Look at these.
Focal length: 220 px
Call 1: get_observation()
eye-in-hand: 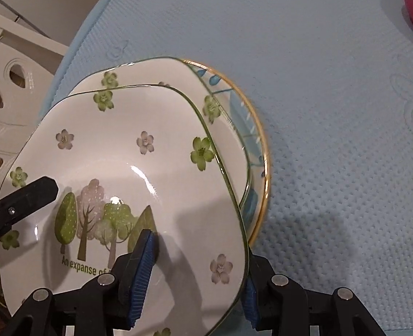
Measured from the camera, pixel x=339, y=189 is 139 millimetres away.
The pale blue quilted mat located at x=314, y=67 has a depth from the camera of 162 millimetres.
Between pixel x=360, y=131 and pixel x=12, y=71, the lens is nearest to pixel x=360, y=131.
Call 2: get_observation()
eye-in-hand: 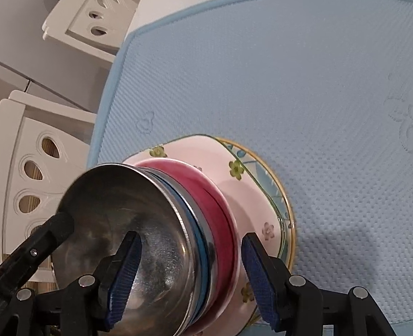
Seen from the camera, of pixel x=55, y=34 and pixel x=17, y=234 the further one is pixel x=55, y=34.
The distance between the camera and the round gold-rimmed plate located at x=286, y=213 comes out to 153 millimetres.
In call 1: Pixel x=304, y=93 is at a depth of 160 millimetres.
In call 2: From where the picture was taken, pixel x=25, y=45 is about 573 millimetres away.
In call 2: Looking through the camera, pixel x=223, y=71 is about 255 millimetres away.
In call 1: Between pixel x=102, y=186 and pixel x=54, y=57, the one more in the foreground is pixel x=102, y=186.
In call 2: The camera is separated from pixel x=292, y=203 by 185 millimetres.
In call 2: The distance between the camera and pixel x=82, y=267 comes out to 128 millimetres.
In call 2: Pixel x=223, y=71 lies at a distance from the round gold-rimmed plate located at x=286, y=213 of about 184 millimetres.
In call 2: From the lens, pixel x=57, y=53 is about 726 millimetres away.
